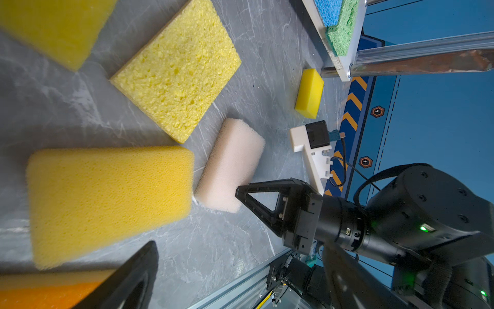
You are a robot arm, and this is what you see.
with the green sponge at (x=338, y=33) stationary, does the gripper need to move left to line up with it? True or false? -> false
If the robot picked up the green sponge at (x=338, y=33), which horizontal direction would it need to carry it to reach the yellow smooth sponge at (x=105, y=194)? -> left
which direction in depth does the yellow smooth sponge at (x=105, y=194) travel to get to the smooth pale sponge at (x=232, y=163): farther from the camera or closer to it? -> farther
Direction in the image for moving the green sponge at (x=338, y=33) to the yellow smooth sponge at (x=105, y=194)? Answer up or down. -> down
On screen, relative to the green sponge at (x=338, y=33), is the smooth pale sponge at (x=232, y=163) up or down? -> down
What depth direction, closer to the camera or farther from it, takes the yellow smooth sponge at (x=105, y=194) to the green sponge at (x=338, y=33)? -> farther
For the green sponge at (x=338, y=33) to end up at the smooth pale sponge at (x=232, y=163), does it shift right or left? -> left
